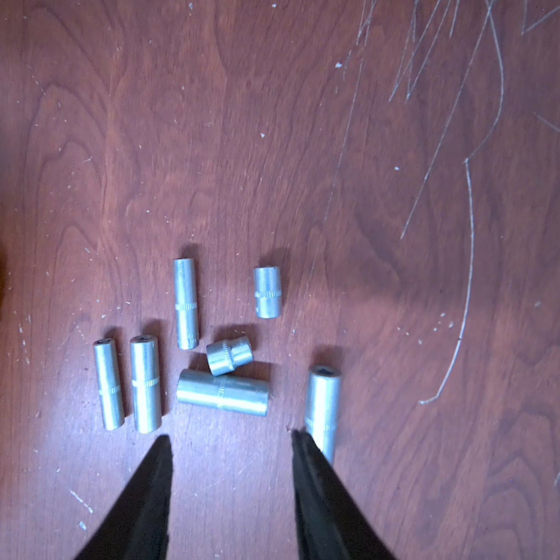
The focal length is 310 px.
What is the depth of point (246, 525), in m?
0.179
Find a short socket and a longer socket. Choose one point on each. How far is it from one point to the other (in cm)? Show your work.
Short socket: at (228, 353), depth ≈ 15.8 cm
Longer socket: at (231, 393), depth ≈ 15.9 cm
Difference across the image ≈ 1.9 cm
Depth difference = 15.9 − 15.8 = 0.1 cm
Total distance = √(difference across the image² + depth difference²) = √(1.9² + 0.1²) = 1.9 cm
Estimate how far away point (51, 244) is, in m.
0.184
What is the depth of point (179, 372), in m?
0.178
